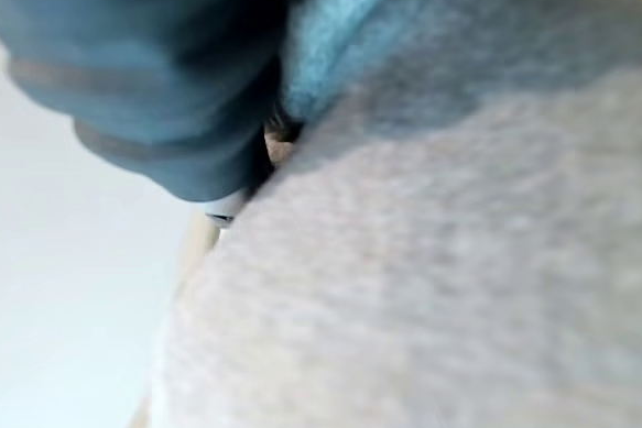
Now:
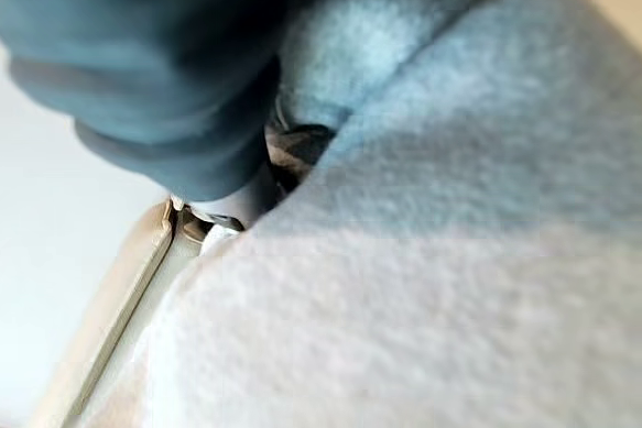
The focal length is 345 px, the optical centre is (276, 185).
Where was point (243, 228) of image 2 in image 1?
on the gripper
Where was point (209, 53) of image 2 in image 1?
on the gripper
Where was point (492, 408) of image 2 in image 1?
out of view
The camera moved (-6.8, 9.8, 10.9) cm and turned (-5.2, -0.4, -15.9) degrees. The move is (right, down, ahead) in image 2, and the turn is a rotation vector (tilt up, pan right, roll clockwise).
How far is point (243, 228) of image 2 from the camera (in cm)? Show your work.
Match in image 1: it moves with the camera, so can't triangulate
Estimated depth ≈ 9.6 cm
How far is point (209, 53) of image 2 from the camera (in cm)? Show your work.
Match in image 1: it moves with the camera, so can't triangulate
Estimated depth ≈ 5.0 cm
